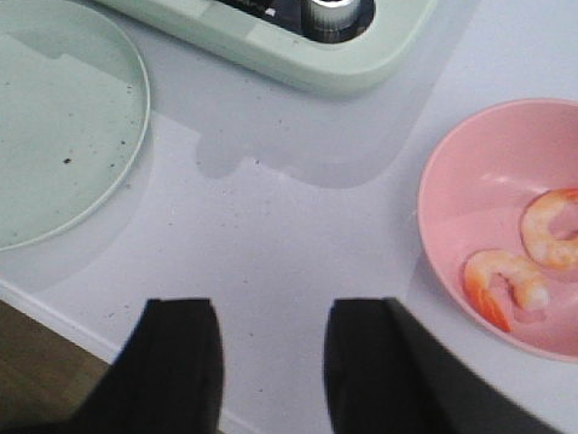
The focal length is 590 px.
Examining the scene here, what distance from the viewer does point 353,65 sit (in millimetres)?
330

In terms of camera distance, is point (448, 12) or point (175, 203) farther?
point (448, 12)

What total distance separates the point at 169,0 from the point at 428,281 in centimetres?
22.4

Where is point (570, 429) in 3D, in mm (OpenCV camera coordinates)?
(141, 106, 316)

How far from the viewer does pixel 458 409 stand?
8.0cm

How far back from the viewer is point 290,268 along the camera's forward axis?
34.8 centimetres

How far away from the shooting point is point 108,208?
0.363m

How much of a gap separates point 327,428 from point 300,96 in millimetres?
204

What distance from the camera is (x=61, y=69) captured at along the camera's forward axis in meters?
0.396

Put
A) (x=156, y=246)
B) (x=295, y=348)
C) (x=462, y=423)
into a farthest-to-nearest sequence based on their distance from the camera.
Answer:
1. (x=156, y=246)
2. (x=295, y=348)
3. (x=462, y=423)

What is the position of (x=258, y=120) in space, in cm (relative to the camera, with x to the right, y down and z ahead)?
(-2.0, -6.3, 38.5)

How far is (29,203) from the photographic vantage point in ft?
1.181

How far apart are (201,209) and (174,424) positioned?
0.918ft

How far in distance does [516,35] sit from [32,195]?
0.334 metres

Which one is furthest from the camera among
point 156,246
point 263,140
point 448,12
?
point 448,12

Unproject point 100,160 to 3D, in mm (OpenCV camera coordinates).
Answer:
(-119, -36, 370)

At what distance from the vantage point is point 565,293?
33.1 cm

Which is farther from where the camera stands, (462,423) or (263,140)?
(263,140)

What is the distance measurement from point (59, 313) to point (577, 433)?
28.1cm

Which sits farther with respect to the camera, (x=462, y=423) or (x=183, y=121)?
(x=183, y=121)

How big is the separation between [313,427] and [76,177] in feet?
0.666

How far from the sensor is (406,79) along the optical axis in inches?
15.59

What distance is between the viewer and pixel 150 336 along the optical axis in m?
0.106
